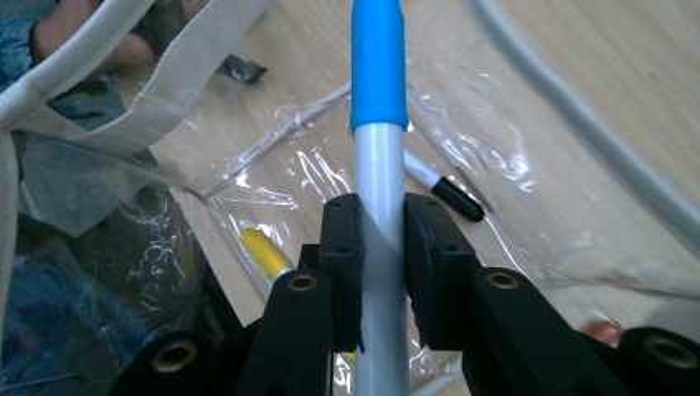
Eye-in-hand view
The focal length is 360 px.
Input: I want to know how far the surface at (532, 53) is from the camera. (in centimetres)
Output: 32.8 cm
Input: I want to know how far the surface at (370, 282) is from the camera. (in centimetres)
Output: 9.7 cm
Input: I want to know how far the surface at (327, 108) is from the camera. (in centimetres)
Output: 32.3 cm
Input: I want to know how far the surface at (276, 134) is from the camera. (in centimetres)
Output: 32.2 cm
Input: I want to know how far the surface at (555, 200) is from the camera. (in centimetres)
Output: 29.8 cm
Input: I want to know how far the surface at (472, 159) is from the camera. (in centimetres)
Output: 31.0 cm
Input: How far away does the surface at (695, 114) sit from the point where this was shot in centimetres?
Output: 30.8 cm
